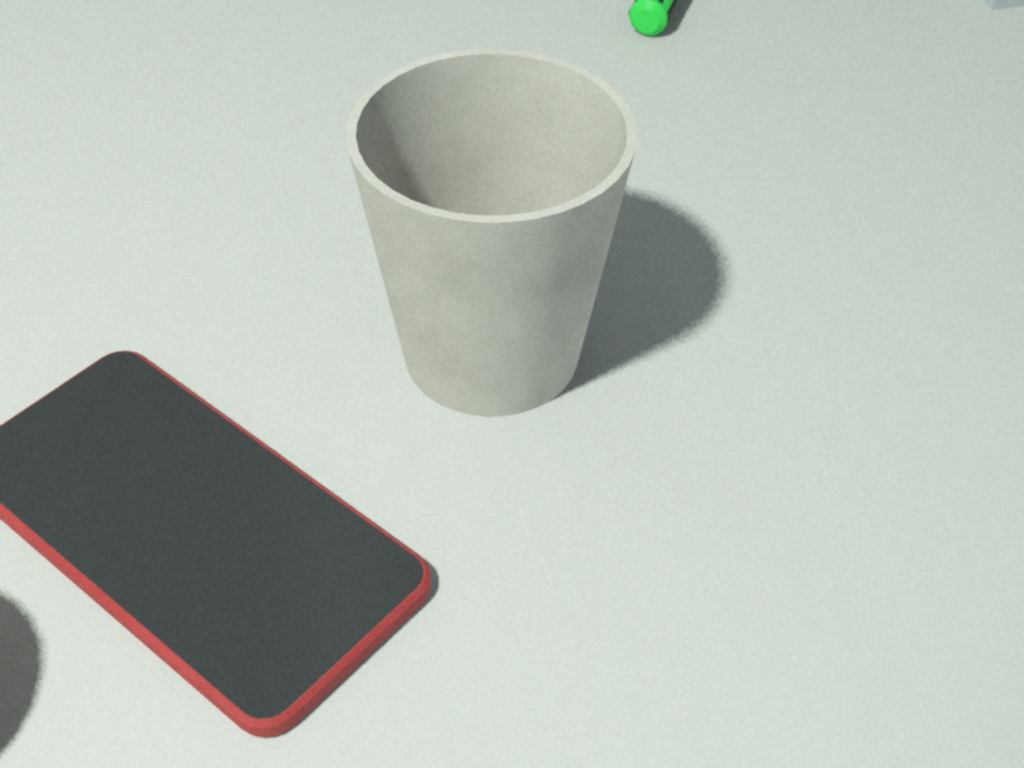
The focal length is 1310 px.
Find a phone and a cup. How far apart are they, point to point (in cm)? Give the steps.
Phone: at (203, 540), depth ≈ 39.5 cm
Cup: at (491, 274), depth ≈ 38.2 cm
Offset in the image plane ≈ 11.8 cm
Depth offset = 39.5 - 38.2 = 1.3 cm
Straight-line distance = sqrt(offset in the image plane^2 + depth offset^2) = sqrt(11.8^2 + 1.3^2) = 11.9 cm
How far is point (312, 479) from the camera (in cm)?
41.3
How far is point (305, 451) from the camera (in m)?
0.431
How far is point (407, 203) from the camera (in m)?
0.369
